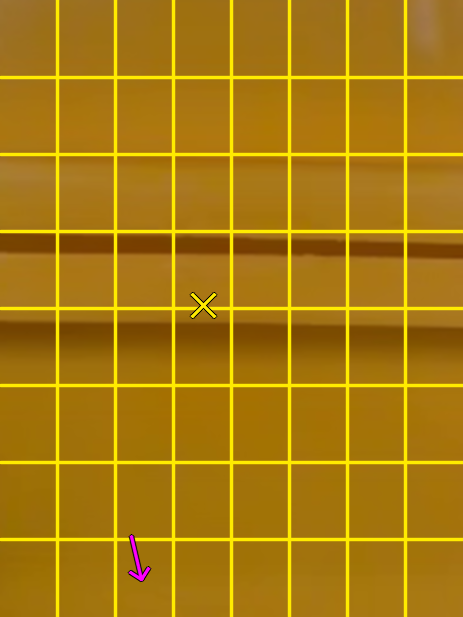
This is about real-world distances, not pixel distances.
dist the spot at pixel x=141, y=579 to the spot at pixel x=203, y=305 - 0.112 m
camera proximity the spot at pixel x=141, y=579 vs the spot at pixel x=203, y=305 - the spot at pixel x=203, y=305
